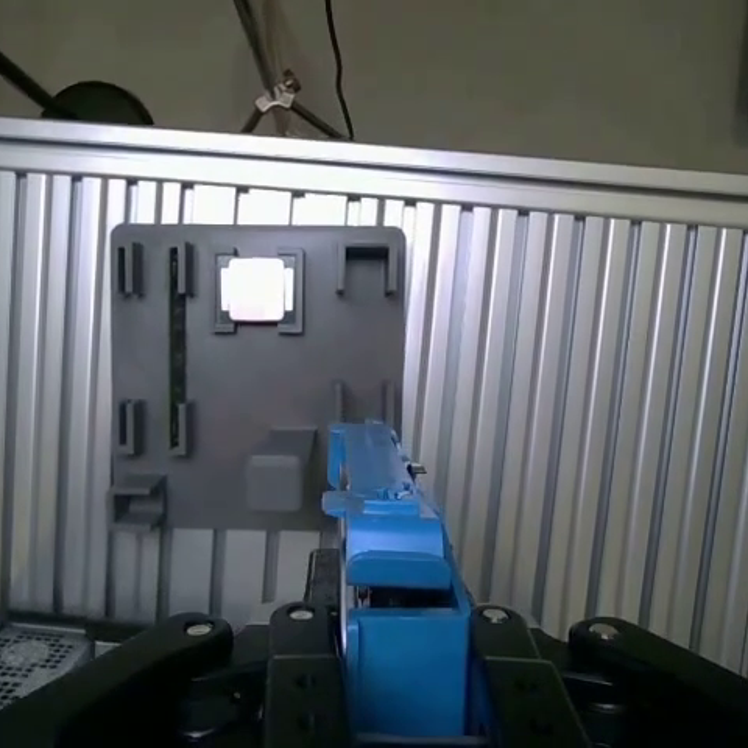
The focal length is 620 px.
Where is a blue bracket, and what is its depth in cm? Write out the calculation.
Pixel: (409, 606)
Opposite edges: (346, 587), (457, 573)
Span in the image = √((457 − 346)² + (587 − 573)²) = 112 px
Real span ≈ 2.2 cm
Depth = focal length × real span / span in the image = 620 × 2.2 / 112 = 12.2 cm
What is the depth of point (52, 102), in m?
1.03
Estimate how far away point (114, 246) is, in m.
0.42
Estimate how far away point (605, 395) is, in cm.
44.4
